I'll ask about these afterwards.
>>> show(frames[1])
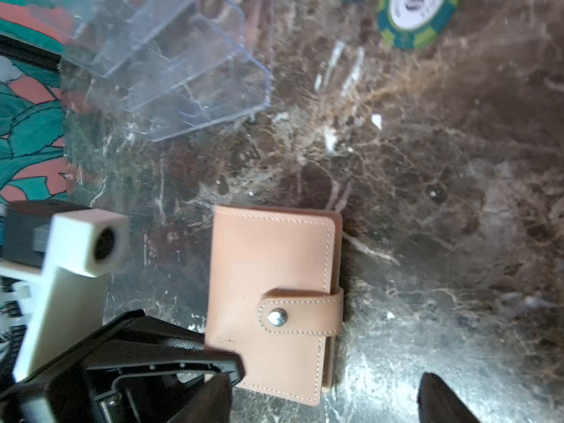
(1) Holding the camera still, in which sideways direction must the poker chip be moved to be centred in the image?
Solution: left
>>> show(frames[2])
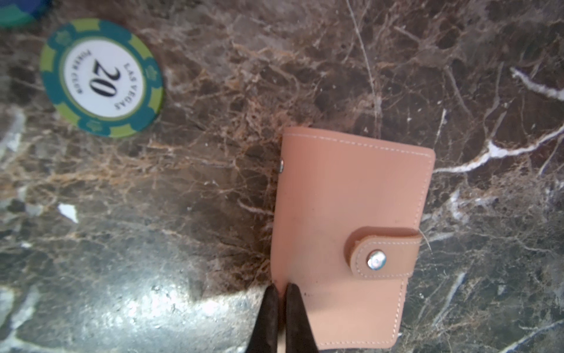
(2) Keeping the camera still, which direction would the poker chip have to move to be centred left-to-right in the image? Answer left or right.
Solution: right
